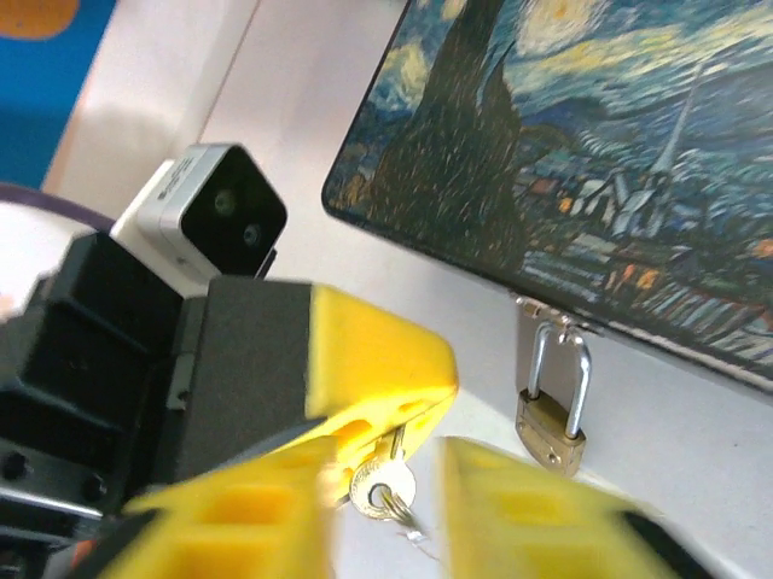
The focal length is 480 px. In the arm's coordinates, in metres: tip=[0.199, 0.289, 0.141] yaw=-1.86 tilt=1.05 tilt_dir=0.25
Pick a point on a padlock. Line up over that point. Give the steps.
Padlock: at (552, 432)
Spot straight below the gripper: (609, 469)
Offset right in the picture ≈ -0.010 m
Offset up in the picture ≈ 0.013 m
Picture right, in the arm's axes = (cos(yaw), sin(yaw)) = (cos(-1.86), sin(-1.86)) = (-0.285, -0.958)
Picture up, in the arm's axes = (-sin(yaw), cos(yaw)) = (0.958, -0.285)
Move = offset right × picture right + offset up × picture up = -0.010 × (-0.285, -0.958) + 0.013 × (0.958, -0.285) = (0.015, 0.006) m
Goal = tip + move = (0.199, 0.289) + (0.015, 0.006) = (0.214, 0.295) m
Distance to move = √(0.015² + 0.006²) = 0.016 m
Lined up to begin with (within 0.02 m)? 0.016 < 0.02, so yes
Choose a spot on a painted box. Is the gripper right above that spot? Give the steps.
Painted box: at (580, 158)
Spot straight below the gripper: (609, 469)
Offset right in the picture ≈ 0.033 m (as if seen from straight overhead; perspective puts the point's pixel left of the landing spot)
Offset up in the picture ≈ 0.081 m
Picture right, in the arm's axes = (cos(yaw), sin(yaw)) = (cos(-1.86), sin(-1.86)) = (-0.285, -0.958)
Picture up, in the arm's axes = (-sin(yaw), cos(yaw)) = (0.958, -0.285)
Move = offset right × picture right + offset up × picture up = 0.033 × (-0.285, -0.958) + 0.081 × (0.958, -0.285) = (0.068, -0.055) m
Goal = tip + move = (0.199, 0.289) + (0.068, -0.055) = (0.267, 0.234) m
Distance to move = √(0.068² + (-0.055)²) = 0.087 m
Lined up (within 0.02 m)? 0.087 ≥ 0.02, so no
